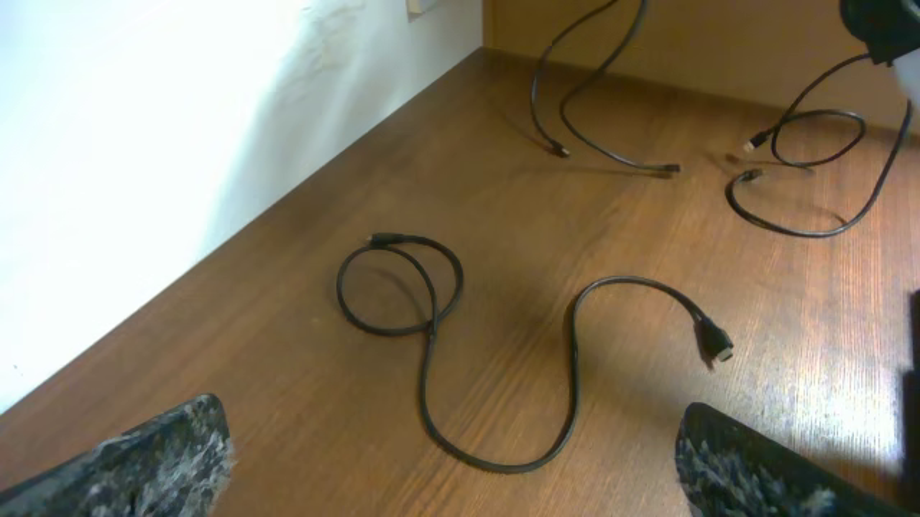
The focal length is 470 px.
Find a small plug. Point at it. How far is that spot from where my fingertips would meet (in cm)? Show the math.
Where the fingertips would meet: at (456, 424), depth ≈ 9.5 cm
Small plug: at (716, 345), depth ≈ 46.1 cm
Forward = object depth - fingertip depth = 46.1 - 9.5 = 36.6 cm
Right of the fingertips ≈ 25.5 cm
Down from the fingertips ≈ 5.2 cm
Total distance = sqrt(forward^2 + right^2 + down^2) = sqrt(36.6^2 + 25.5^2 + 5.2^2) = 44.9 cm
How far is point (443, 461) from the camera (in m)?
0.402
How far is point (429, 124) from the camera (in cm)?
78.8
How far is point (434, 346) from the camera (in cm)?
48.3
